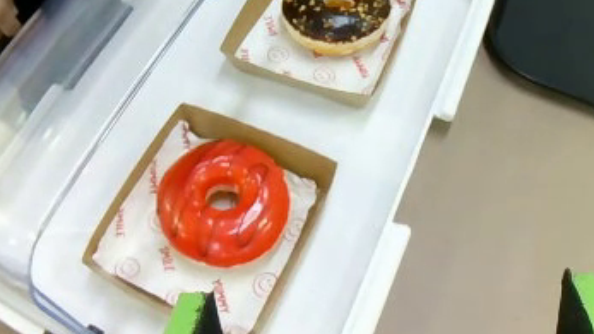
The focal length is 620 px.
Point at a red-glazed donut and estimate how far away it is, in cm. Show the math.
Position in the image: (214, 237)
Edge pixels: (158, 203), (288, 203)
Apparent size = 288 - 158 = 130 px
Real size ≈ 8.9 cm
Depth = focal length × real size / apparent size = 620 × 8.9 / 130 = 42.4 cm
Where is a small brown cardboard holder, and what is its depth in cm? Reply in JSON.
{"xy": [207, 125], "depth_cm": 45.5}
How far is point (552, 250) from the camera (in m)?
0.444
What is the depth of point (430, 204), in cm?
46.0
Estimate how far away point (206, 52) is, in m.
0.523
